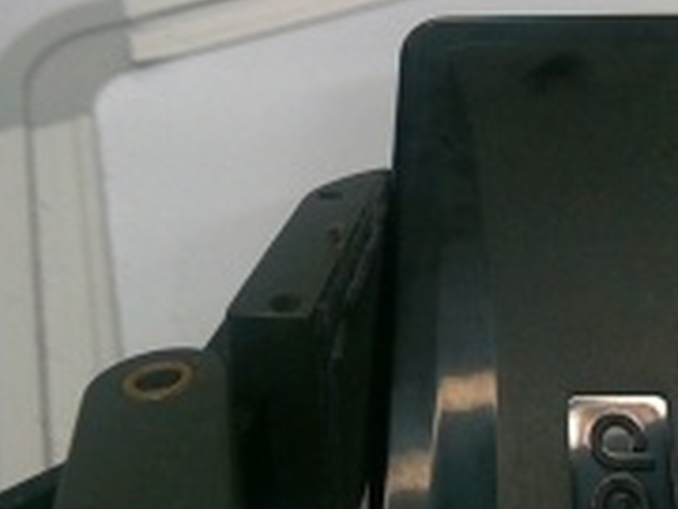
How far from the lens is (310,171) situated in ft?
0.45

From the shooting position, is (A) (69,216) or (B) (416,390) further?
(A) (69,216)

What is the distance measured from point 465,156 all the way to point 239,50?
0.07 m

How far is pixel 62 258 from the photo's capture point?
136 millimetres

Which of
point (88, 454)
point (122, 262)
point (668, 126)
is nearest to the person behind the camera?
point (88, 454)

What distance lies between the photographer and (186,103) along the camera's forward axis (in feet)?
0.48

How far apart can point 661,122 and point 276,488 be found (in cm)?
5.8

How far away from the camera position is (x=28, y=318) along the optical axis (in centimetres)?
13.1

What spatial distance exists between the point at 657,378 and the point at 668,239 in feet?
0.05

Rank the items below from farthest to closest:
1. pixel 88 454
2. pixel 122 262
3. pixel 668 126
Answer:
pixel 122 262, pixel 668 126, pixel 88 454

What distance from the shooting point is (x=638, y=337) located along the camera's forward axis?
7.9 centimetres

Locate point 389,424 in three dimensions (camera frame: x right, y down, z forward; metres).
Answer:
(0.005, 0.017, 0.081)

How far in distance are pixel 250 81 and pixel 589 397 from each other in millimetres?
93

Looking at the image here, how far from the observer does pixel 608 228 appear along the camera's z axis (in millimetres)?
86

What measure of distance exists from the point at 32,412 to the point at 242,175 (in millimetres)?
46

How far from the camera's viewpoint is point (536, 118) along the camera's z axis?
94 millimetres

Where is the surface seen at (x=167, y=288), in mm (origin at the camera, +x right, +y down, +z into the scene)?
(-25, 5, 133)

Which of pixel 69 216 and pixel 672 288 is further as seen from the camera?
pixel 69 216

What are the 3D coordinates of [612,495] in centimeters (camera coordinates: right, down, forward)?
(2.5, 2.2, 7.2)

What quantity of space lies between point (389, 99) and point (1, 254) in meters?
0.07

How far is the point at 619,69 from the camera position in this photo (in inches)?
3.76

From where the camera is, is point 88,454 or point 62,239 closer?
point 88,454

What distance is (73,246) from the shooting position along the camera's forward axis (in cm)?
13.7
